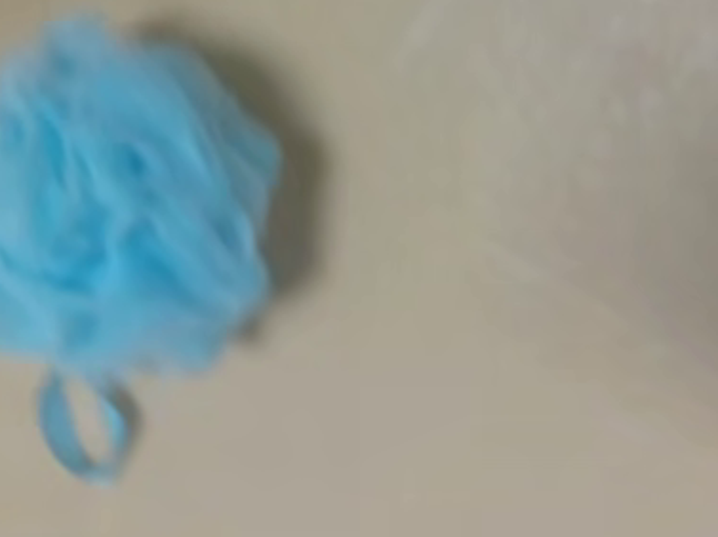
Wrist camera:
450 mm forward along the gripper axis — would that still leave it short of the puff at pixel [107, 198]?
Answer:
no
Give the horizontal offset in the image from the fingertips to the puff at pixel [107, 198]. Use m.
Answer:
0.052 m left
